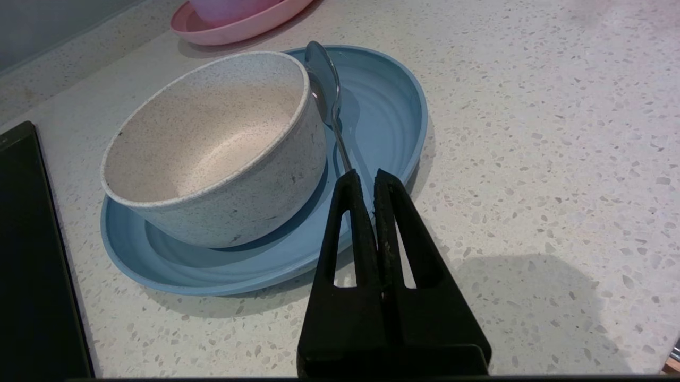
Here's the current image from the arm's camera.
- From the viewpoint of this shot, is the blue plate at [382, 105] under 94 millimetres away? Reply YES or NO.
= NO
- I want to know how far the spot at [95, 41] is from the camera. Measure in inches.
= 17.4
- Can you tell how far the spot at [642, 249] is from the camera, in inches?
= 5.2
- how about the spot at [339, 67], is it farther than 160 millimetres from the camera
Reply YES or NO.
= YES
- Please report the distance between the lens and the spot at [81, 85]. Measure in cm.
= 43.6
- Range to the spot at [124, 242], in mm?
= 186
